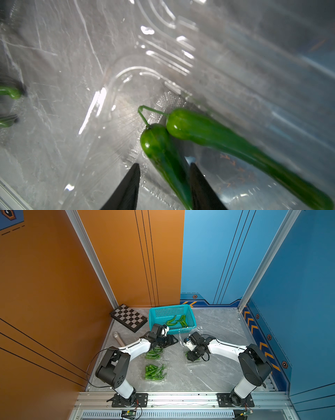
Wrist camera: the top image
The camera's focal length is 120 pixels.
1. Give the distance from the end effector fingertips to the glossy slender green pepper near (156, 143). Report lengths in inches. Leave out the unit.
0.9
